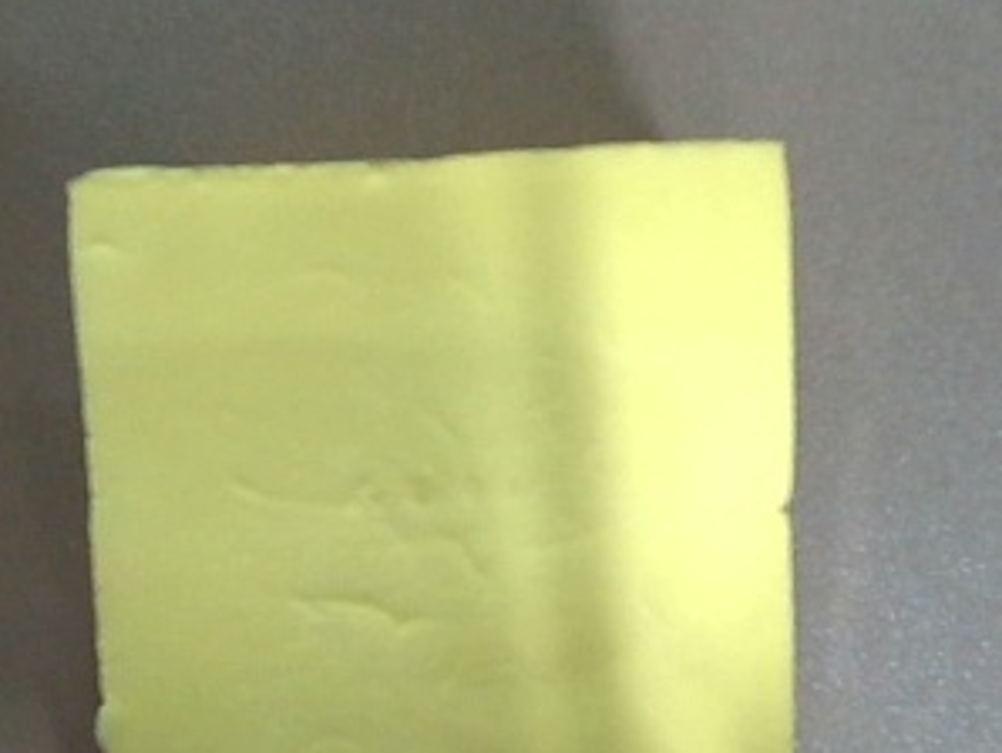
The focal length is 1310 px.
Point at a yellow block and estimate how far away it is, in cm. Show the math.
Position in the image: (438, 428)
Opposite edges: (92, 527), (784, 503)
Size in pixels = √((784 − 92)² + (527 − 503)²) = 692 px
Actual size ≈ 6.0 cm
Depth = focal length × actual size / size in pixels = 1310 × 6.0 / 692 = 11.4 cm
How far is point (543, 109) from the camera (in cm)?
16.0
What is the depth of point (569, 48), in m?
0.159
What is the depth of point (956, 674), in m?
0.167
